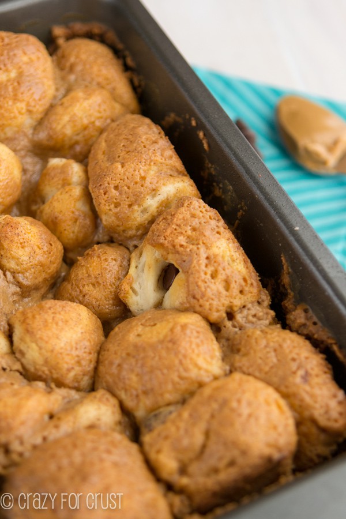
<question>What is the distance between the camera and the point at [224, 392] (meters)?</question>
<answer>0.254</answer>
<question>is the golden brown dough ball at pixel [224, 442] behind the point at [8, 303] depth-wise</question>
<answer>no</answer>
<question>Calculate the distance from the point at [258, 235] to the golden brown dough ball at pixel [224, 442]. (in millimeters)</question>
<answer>88</answer>
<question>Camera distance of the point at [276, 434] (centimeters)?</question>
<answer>24.7</answer>
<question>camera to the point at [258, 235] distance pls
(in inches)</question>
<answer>11.9</answer>
